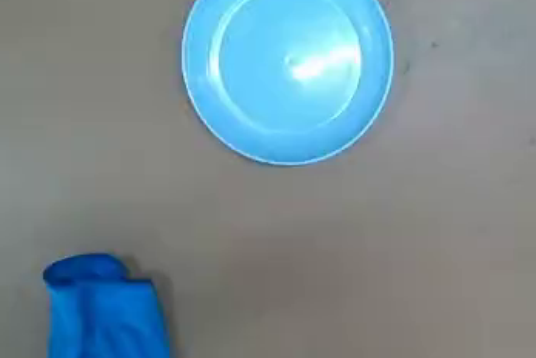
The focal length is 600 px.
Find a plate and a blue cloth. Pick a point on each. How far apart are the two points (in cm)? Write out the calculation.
Plate: pixel (288, 40), depth ~ 56.8 cm
Blue cloth: pixel (107, 341), depth ~ 59.0 cm
Difference across the image ~ 34.5 cm
Depth difference = 59.0 - 56.8 = 2.2 cm
Straight-line distance = sqrt(difference across the image**2 + depth difference**2) = sqrt(34.5**2 + 2.2**2) = 34.6 cm
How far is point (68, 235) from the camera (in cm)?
60.2
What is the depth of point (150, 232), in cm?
60.3
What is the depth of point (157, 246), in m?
0.605
